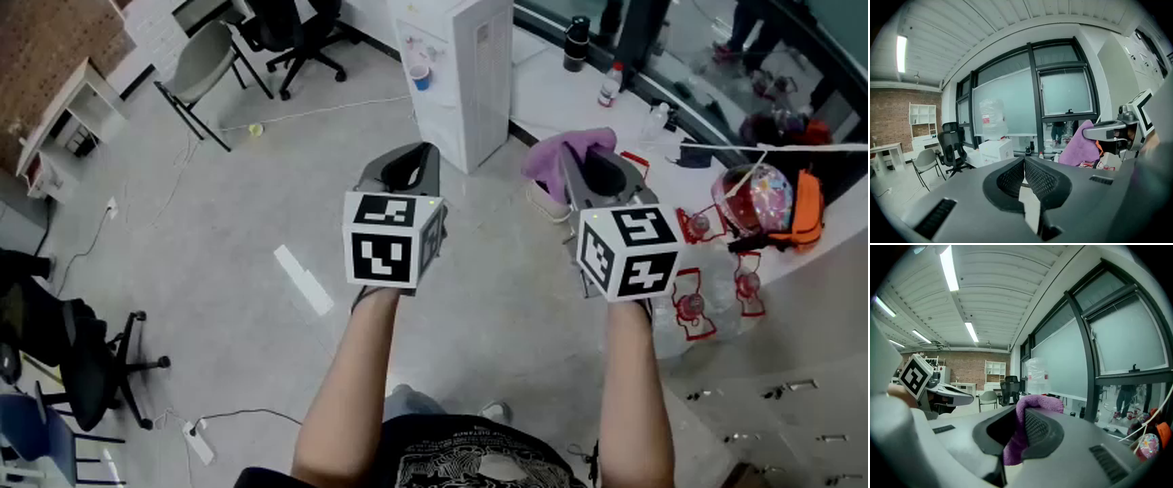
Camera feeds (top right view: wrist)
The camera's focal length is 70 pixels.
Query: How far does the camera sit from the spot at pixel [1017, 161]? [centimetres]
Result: 9.1 centimetres
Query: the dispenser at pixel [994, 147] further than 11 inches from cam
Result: yes
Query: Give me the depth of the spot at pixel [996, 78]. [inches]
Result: 55.2 inches
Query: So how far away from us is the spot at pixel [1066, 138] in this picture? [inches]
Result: 41.2 inches
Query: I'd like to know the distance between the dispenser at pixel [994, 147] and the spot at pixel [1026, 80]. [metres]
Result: 1.165 metres
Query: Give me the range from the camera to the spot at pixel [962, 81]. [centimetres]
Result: 187.5 centimetres
